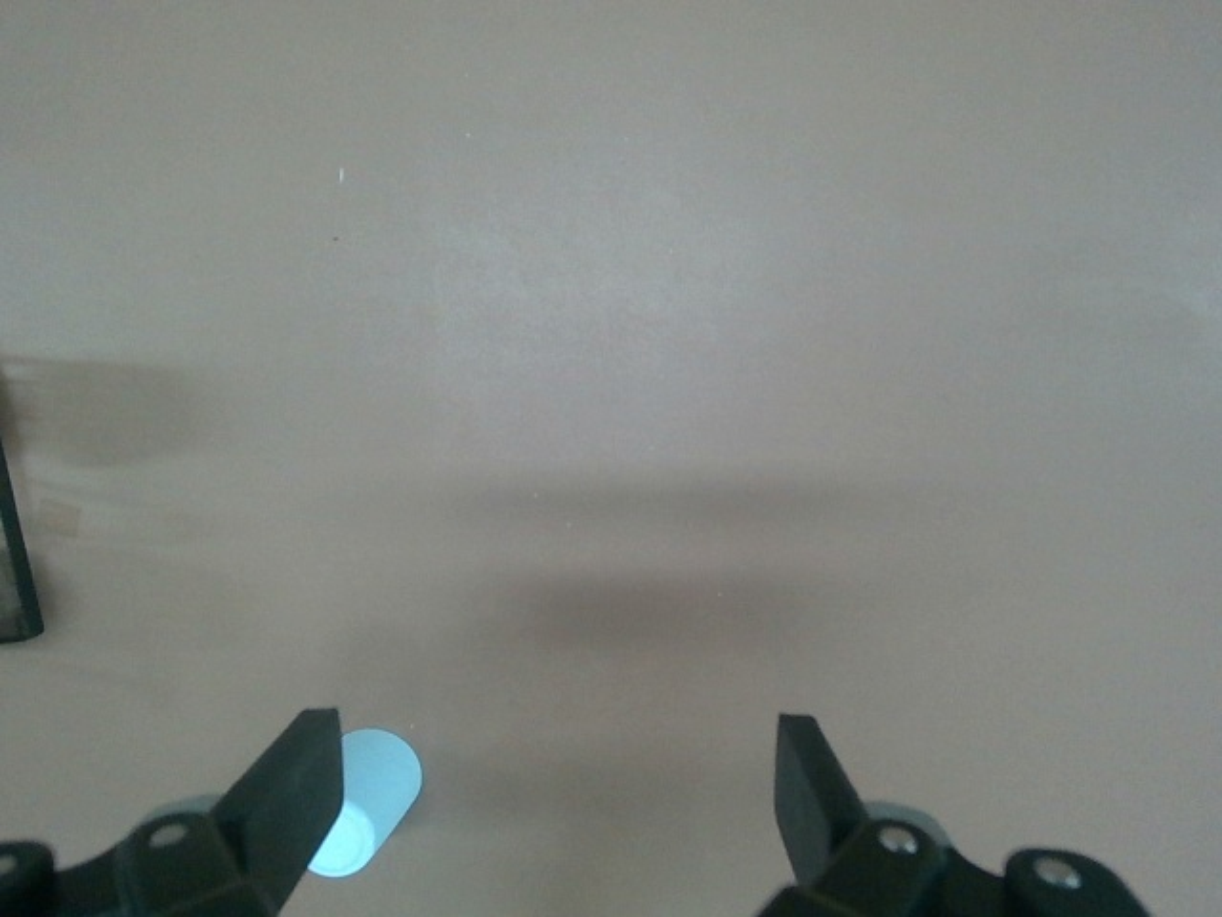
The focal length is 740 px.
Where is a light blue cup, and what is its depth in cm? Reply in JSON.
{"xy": [384, 778], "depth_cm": 52.7}
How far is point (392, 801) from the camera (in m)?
0.521
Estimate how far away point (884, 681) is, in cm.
55.9
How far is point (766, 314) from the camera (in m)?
0.524
